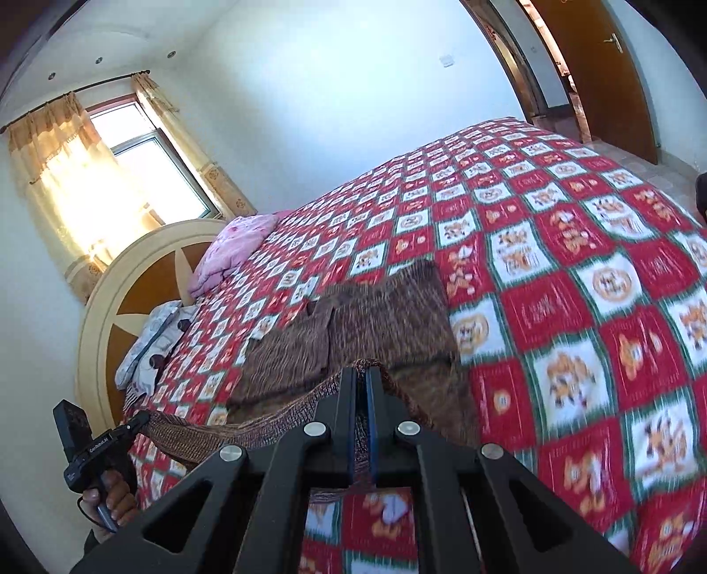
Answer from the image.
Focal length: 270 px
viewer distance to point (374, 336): 36.6cm
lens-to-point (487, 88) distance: 145.2cm
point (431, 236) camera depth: 49.5cm
